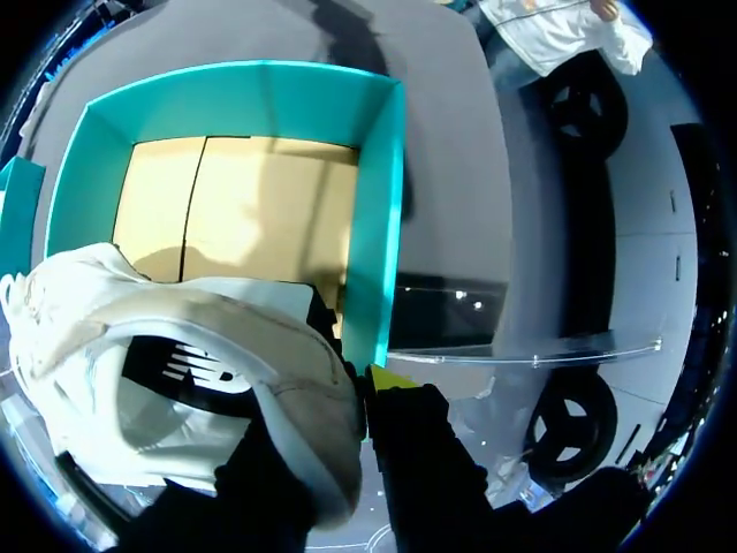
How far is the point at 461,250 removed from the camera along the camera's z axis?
1.104 feet

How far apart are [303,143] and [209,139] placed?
0.442ft

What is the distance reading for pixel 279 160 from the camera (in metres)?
0.268

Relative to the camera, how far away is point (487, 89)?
0.353 meters

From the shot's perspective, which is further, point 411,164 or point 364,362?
point 411,164

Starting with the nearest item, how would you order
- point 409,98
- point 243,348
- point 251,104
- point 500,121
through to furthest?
1. point 243,348
2. point 251,104
3. point 409,98
4. point 500,121

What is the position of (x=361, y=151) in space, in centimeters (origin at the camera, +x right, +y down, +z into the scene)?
(0.0, -16.0, 28.5)

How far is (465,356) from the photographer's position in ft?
1.132

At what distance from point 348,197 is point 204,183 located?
0.619ft

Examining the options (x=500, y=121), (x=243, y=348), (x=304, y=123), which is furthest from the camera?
(x=500, y=121)

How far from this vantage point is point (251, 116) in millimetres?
210

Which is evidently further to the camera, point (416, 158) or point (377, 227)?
point (416, 158)

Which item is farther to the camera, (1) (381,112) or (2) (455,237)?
(2) (455,237)

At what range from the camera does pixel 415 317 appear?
32.4cm

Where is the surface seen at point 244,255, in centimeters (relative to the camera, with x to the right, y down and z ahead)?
(-13.7, -2.4, 26.3)

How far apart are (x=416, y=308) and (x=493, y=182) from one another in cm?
25.3

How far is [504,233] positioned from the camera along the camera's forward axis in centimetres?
35.8

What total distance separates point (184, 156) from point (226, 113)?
0.097 m

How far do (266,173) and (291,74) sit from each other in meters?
0.138

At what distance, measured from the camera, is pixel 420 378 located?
0.328 meters

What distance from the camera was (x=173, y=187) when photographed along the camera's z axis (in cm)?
23.4

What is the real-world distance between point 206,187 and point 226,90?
0.130 m

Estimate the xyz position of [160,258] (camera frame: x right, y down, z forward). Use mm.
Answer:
(-258, -22, 235)
